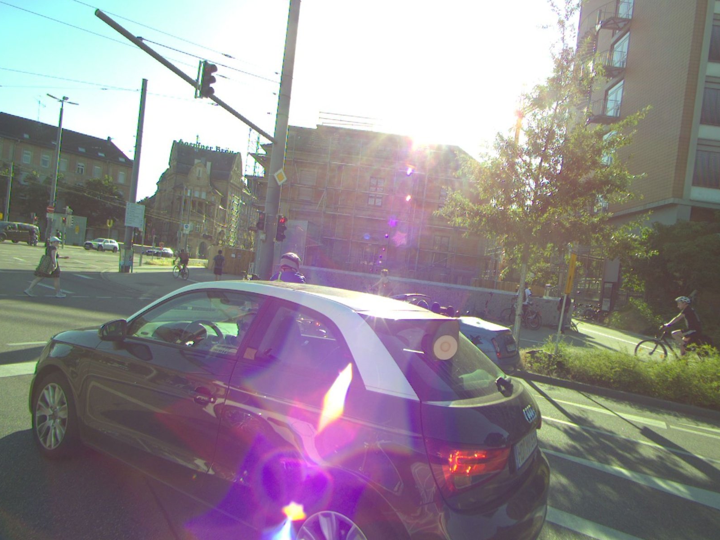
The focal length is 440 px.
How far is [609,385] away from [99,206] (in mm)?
83075

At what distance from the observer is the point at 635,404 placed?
788 cm

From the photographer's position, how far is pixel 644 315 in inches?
910

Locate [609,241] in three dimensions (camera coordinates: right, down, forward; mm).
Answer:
(5134, -563, 9022)

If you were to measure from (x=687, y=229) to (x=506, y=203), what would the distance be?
64.5ft

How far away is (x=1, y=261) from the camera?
72.1 ft

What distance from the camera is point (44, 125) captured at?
81837 mm

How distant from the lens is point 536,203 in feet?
29.5

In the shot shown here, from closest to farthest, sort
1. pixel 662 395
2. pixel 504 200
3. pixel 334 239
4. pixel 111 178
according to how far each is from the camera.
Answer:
1. pixel 662 395
2. pixel 504 200
3. pixel 334 239
4. pixel 111 178

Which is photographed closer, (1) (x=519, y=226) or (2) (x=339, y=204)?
(1) (x=519, y=226)

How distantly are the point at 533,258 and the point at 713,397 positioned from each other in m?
4.64

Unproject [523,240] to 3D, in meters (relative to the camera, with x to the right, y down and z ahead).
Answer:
(3.52, -0.61, 9.48)

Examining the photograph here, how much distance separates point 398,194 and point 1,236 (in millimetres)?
36839

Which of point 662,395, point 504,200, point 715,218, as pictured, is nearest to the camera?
point 662,395

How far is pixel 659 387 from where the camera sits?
27.0 feet

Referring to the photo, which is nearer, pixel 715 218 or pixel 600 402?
pixel 600 402

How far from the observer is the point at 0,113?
77422mm

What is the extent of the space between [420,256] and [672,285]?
1891 centimetres

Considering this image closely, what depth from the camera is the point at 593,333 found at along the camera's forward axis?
781 inches

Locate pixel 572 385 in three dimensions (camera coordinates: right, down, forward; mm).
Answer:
(4203, 2188, 8599)

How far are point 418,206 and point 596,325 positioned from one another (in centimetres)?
1788

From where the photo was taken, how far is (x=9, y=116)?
78.5 m
